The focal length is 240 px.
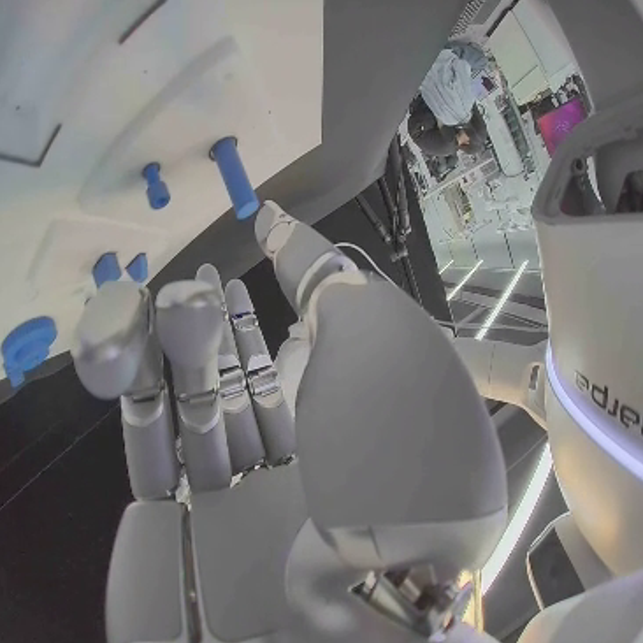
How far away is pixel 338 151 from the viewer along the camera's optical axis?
0.279 meters

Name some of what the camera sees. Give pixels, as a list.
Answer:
- board (57,115)

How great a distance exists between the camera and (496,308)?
340.5 centimetres

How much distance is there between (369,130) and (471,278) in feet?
14.868

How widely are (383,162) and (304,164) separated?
32.3cm

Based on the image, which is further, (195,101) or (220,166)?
(220,166)

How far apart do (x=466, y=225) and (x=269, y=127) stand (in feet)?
12.522

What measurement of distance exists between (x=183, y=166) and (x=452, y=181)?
143.56 inches

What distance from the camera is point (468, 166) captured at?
2.595 metres

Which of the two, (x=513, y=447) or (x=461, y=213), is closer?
(x=513, y=447)

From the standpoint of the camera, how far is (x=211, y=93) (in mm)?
93

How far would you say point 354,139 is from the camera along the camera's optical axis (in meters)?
0.269

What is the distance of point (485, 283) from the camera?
145.32 inches

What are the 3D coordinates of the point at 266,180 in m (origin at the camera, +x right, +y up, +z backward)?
(-0.058, 0.120, -0.230)

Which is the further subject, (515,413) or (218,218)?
(515,413)

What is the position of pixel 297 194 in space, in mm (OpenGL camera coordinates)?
(-35, 156, -342)

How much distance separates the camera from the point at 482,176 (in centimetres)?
252.4

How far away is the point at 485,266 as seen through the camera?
3.708 m
